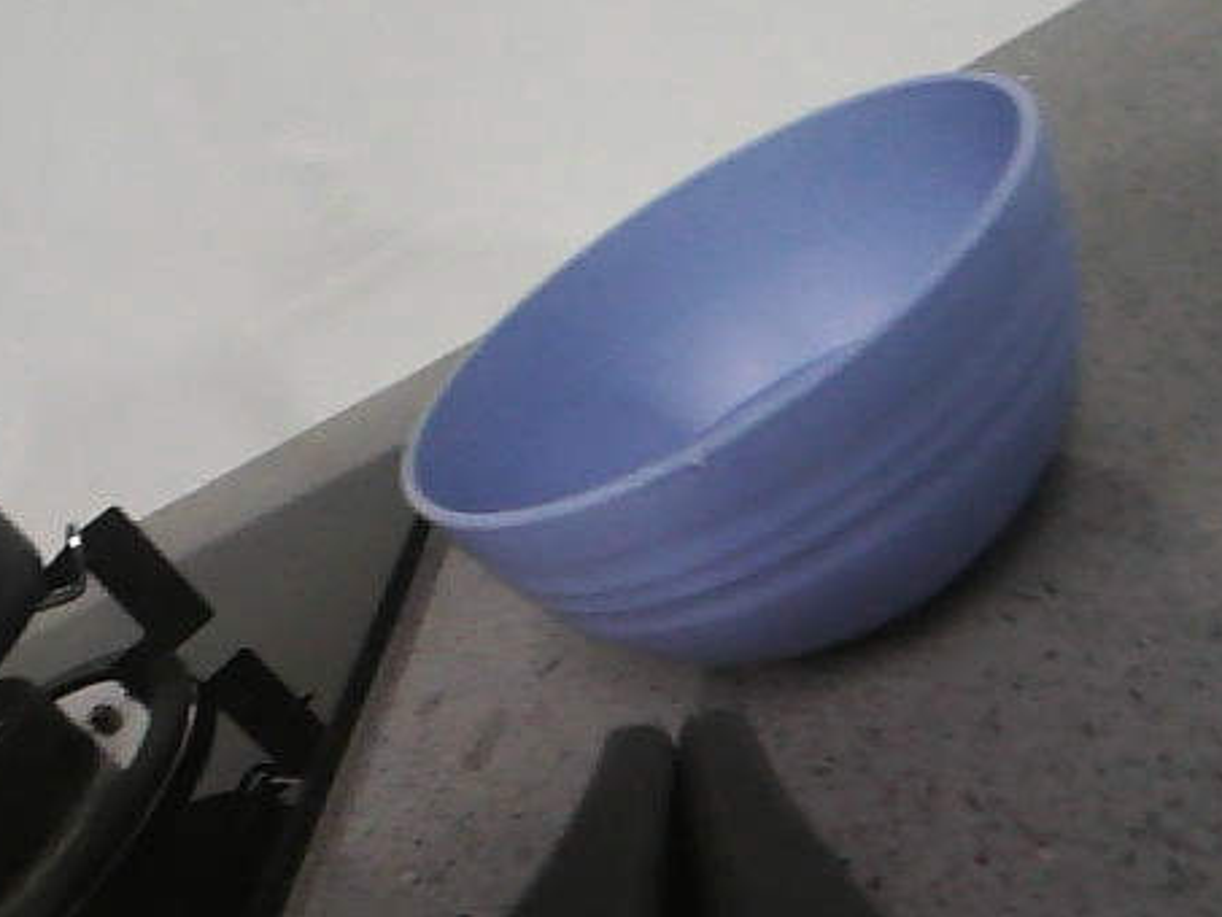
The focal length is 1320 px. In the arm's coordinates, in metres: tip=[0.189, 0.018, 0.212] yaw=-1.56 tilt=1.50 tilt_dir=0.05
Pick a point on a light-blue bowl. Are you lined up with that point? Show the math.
Light-blue bowl: at (767, 419)
Spot straight below the gripper: below the image
Gap right in the image ≈ 0.010 m
Gap up in the image ≈ 0.095 m
Image right, in the arm's axes = (cos(yaw), sin(yaw)) = (cos(-1.56), sin(-1.56)) = (0.011, -1.000)
Image up, in the arm's axes = (-sin(yaw), cos(yaw)) = (1.000, 0.011)
Move = gap right × image right + gap up × image up = 0.010 × (0.011, -1.000) + 0.095 × (1.000, 0.011) = (0.095, -0.009) m
Target = tip + move = (0.189, 0.018) + (0.095, -0.009) = (0.284, 0.009) m
Distance to move = √(0.095² + (-0.009)²) = 0.095 m
Lined up (within 0.02 m)? 0.095 ≥ 0.02, so no
